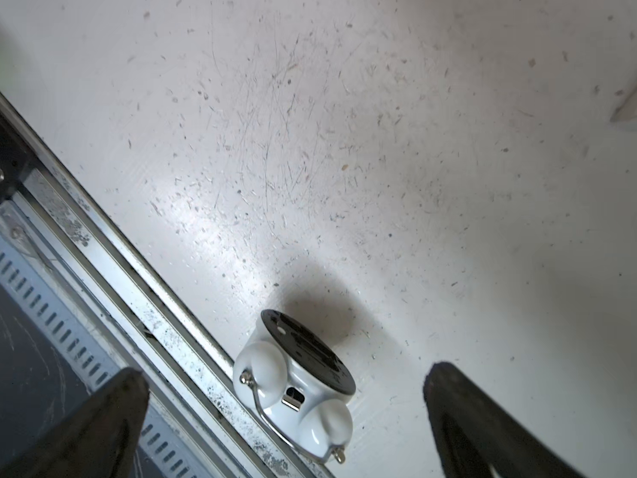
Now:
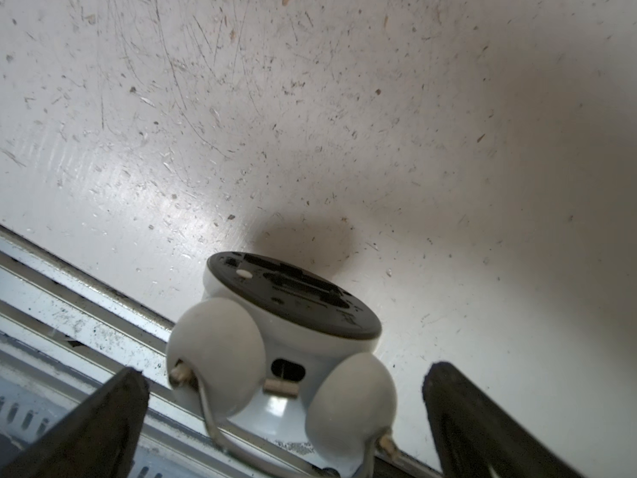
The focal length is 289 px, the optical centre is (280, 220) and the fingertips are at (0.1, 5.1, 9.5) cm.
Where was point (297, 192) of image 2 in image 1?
[323, 282]
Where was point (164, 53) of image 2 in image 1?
[264, 176]
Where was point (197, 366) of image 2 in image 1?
[254, 376]
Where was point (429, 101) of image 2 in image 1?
[423, 250]
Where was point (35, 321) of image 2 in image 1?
[131, 312]
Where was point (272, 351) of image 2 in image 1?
[289, 381]
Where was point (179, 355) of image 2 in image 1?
[246, 367]
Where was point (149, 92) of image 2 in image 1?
[248, 195]
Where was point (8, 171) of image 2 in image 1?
[150, 215]
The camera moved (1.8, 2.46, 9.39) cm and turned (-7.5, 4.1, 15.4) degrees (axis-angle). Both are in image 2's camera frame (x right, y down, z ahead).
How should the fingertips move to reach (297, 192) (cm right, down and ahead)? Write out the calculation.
Same point in image 1: (323, 282)
Lens distortion: small, but non-square pixels can throw off triangulation
Depth by eye ~ 17.8 cm
Right of the camera = (x - centre x) * depth / focal length = (297 - 280) * 17.8 / 289 = 1.0 cm
Down from the camera = (y - centre y) * depth / focal length = (192 - 220) * 17.8 / 289 = -1.7 cm
Offset = (right, down, depth) - fingertips = (1.0, -1.7, 17.8) - (0.1, 5.1, 9.5) = (0.9, -6.8, 8.3) cm
Between the fingers? no
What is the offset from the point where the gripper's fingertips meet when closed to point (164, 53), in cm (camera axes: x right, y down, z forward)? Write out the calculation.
Same point in image 1: (264, 176)
Lens distortion: small
Without the rotation = (264, 176) rotated by (7.5, -4.1, -15.4) degrees = (226, 145)
Shift in y = 145 - 53 = 92 px
Pixels from centre = 145 - 220 = -75 px
Depth = (focal length * move down - pixels from centre * move ahead) / shift = (289 * 2.46 - (-75) * 9.39) / 92 = (710.94 - (-704.25)) / 92 = 1415.19 / 92 = 15.4 cm
Right of the camera ~ -6.2 cm
Down from the camera ~ -8.3 cm
Offset = (right, down, depth) - fingertips = (-6.2, -8.3, 15.4) - (0.1, 5.1, 9.5) = (-6.3, -13.4, 5.9) cm
Between the fingers? no
